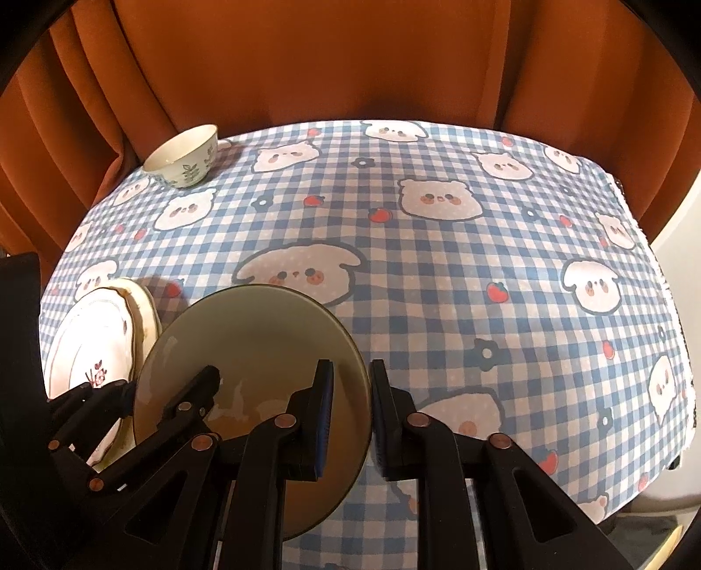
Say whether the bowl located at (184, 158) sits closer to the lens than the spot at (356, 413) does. No.
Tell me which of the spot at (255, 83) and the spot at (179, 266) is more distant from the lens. The spot at (255, 83).
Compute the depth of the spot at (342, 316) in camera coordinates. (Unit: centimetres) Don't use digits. Twenty-two centimetres.
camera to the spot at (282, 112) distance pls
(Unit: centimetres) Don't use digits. Thirty-eight centimetres.
